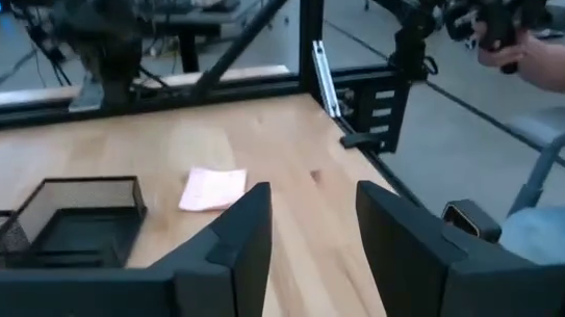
up-down alignment to the organizer at (84, 226), tool frame ... Down 169 millimeters
tool tip to the organizer at (84, 226) along axis ... 217 millimeters
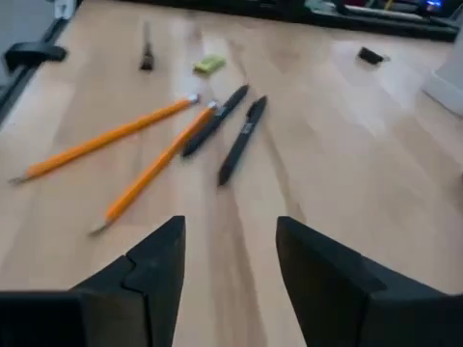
tool tip to the pencils at (147, 175) along axis ... 115 millimeters
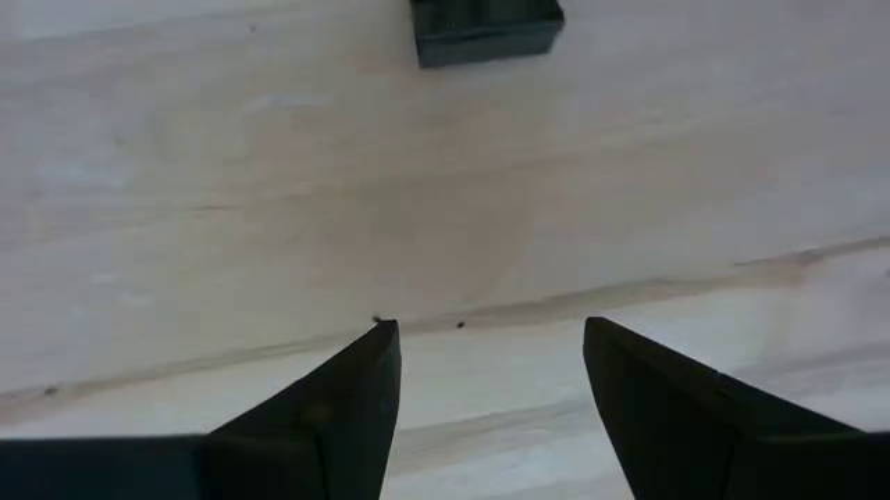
tool tip to the tiny black clip at (486, 32) along axis ... 15 millimeters
